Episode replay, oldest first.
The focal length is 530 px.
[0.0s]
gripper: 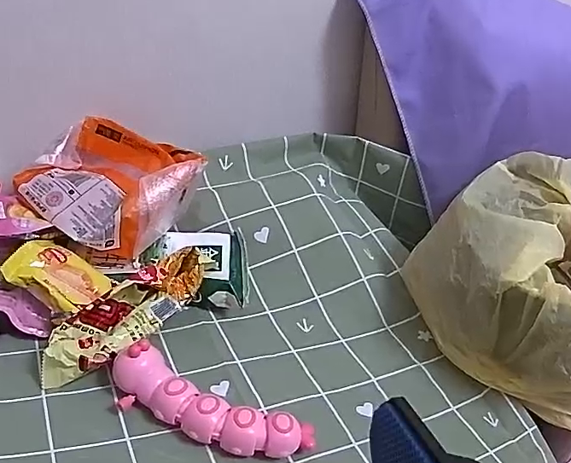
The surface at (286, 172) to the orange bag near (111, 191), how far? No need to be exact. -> 0.19 metres
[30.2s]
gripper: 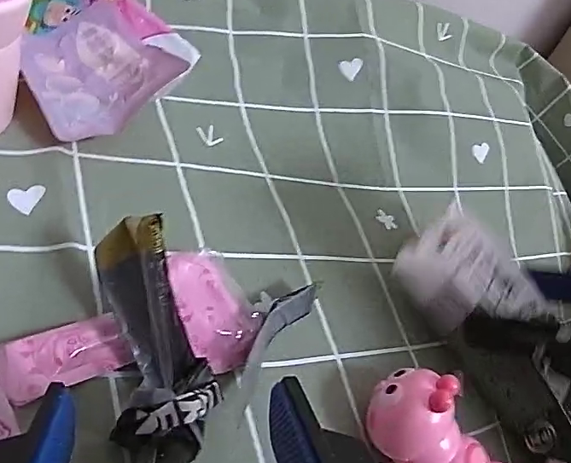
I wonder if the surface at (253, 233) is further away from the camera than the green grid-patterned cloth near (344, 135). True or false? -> false
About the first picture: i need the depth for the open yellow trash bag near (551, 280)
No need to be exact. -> 0.35 metres
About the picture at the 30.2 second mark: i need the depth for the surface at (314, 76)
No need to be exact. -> 0.31 metres
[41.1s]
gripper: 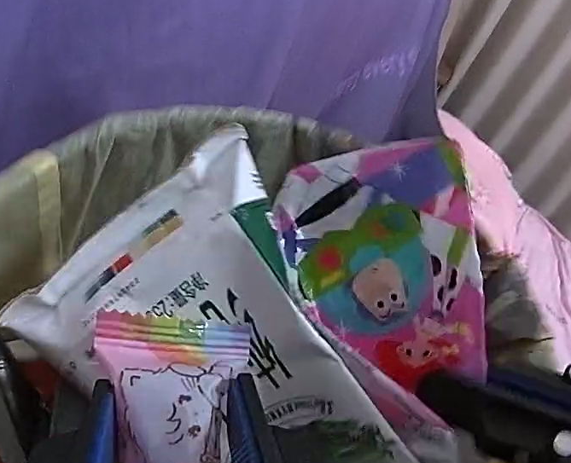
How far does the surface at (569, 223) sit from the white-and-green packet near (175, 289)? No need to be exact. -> 2.13 metres
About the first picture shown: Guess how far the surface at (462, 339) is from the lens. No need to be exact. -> 0.39 metres
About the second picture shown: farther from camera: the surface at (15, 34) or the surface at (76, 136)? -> the surface at (76, 136)
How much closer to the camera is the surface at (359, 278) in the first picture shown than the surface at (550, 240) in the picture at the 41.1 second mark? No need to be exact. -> 0.95 metres
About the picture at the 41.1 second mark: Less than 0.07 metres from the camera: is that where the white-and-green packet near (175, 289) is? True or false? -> false
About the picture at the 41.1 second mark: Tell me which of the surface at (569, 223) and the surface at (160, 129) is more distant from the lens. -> the surface at (569, 223)
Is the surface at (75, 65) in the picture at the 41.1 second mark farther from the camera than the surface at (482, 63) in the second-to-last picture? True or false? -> false
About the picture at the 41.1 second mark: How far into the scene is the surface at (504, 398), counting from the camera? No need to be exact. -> 0.14 metres
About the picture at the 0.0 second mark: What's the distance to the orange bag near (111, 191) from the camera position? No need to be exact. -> 0.42 metres
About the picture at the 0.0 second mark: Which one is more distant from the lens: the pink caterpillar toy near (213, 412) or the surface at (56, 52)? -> the surface at (56, 52)
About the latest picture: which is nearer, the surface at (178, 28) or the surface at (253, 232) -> the surface at (253, 232)
